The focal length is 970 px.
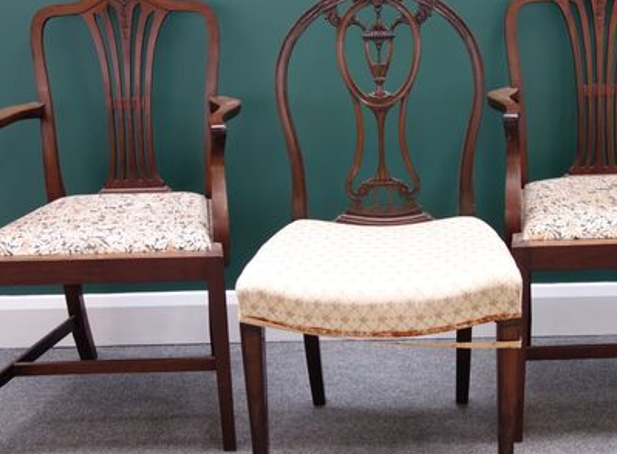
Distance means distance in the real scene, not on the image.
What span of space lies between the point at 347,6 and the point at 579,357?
1060 millimetres

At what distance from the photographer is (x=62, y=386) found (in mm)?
2571

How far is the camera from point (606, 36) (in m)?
2.48

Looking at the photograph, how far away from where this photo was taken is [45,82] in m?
2.45

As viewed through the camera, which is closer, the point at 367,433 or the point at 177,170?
the point at 367,433

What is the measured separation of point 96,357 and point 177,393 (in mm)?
357

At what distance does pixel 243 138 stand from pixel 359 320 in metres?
1.09

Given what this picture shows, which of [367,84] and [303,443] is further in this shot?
[367,84]

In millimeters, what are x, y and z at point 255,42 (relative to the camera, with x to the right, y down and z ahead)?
(-140, -496, 2609)

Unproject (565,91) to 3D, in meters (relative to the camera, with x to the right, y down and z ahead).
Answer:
(0.69, -0.37, 2.58)

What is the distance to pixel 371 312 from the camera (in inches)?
66.7

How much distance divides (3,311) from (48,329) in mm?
137

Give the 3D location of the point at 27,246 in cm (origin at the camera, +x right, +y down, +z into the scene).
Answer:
(-59, 4, 207)

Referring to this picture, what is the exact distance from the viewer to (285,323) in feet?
5.70

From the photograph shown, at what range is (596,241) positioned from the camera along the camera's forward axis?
78.6 inches

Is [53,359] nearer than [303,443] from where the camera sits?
No

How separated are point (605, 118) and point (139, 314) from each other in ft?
4.59

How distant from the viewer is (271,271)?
1.78 metres

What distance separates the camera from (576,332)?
8.98 feet

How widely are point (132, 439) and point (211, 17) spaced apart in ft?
3.42

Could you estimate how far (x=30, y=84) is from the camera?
2.67m
